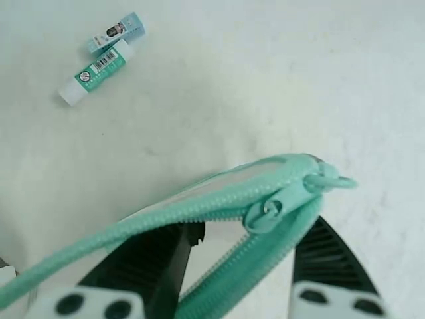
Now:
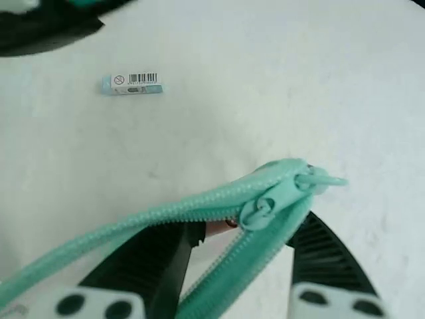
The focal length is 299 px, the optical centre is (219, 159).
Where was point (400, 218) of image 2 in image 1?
[399, 195]
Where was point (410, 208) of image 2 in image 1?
[410, 185]
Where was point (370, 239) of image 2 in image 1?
[369, 216]
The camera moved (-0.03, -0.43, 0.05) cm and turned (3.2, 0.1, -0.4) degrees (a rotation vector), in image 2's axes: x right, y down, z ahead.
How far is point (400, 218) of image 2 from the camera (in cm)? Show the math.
In image 1: (399, 195)
Lens distortion: small
With the camera's turn undone = (399, 195) rotated by (-3.2, -0.1, 0.4) degrees = (399, 213)
Disparity in y = 213 - 218 = -5 px, too small to triangulate
Estimated depth ≈ 29.2 cm
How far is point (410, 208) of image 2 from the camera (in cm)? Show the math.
In image 1: (410, 185)
Lens distortion: small
With the camera's turn undone = (410, 185) rotated by (-3.2, -0.1, 0.4) degrees = (410, 203)
Disparity in y = 203 - 208 = -5 px, too small to triangulate
Estimated depth ≈ 29.3 cm
